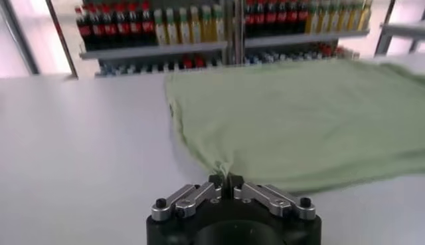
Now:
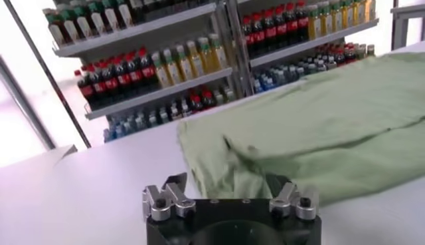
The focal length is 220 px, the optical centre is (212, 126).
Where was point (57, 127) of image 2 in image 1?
[46, 61]
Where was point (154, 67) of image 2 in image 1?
[154, 23]
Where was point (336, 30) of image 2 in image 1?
[330, 31]
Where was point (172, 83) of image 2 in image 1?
[169, 43]
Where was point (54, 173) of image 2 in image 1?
[56, 90]
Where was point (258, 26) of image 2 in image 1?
[260, 9]
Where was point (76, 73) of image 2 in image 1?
[77, 10]
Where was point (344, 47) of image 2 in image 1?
[334, 49]
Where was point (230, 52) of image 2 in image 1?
[229, 27]
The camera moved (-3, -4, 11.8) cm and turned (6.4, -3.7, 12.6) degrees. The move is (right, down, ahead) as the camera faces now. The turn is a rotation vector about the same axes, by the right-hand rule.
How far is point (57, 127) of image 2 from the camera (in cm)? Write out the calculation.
Same point in image 1: (46, 61)
Lens distortion: small
Without the rotation = (46, 61) rotated by (-6.4, 3.7, -12.6) degrees = (63, 123)
Disparity in x = 63 - 57 = 6 px, too small to triangulate
Estimated depth ≈ 193.9 cm
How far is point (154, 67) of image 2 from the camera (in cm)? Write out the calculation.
Same point in image 1: (154, 23)
Lens distortion: small
Without the rotation = (154, 23) rotated by (-6.4, 3.7, -12.6) degrees = (154, 65)
Disparity in y = 65 - 67 = -2 px, too small to triangulate
Estimated depth ≈ 126.0 cm
